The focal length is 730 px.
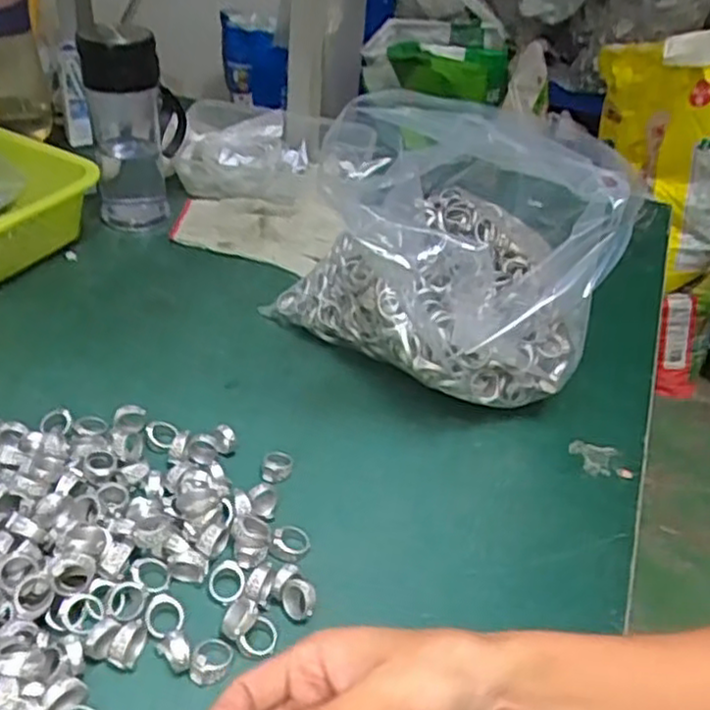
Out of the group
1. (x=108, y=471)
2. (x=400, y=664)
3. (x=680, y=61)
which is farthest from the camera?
(x=680, y=61)

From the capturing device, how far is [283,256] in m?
0.725

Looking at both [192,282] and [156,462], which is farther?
[192,282]

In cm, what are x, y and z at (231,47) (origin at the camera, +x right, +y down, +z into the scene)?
(-41.4, -103.4, 245.4)

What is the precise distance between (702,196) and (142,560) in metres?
1.516

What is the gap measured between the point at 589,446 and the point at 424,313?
15.7 cm

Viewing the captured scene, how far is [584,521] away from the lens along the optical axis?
48.4 centimetres

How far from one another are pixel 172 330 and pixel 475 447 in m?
0.271

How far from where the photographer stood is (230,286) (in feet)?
2.245

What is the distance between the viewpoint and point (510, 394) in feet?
1.774

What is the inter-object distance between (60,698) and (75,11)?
34.75 inches

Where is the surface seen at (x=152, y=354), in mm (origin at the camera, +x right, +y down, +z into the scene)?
(-164, 0, 590)

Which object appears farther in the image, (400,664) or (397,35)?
(397,35)

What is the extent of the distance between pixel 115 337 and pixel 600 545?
0.406 m

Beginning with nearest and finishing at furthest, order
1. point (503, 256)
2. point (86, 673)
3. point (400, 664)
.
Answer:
point (400, 664) → point (86, 673) → point (503, 256)

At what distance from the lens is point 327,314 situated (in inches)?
23.59

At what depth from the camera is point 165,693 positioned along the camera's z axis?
373mm

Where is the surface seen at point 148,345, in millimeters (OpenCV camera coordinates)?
(-170, -8, 600)

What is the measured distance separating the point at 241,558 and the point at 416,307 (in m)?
0.218

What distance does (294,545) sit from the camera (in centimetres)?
44.6

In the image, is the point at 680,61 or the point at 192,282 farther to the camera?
the point at 680,61

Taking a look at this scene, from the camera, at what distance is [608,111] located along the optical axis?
1650 millimetres

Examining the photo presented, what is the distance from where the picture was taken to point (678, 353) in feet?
5.945
